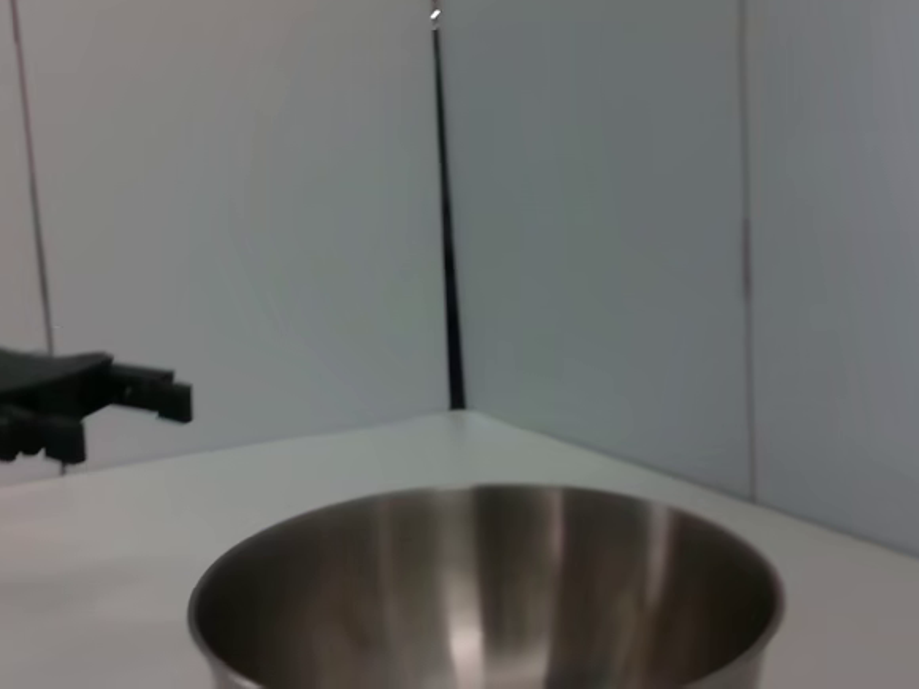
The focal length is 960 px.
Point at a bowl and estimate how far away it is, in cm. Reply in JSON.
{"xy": [493, 577], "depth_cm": 46.4}
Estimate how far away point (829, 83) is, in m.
0.611
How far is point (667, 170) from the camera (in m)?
0.745
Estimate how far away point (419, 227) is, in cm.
102.2
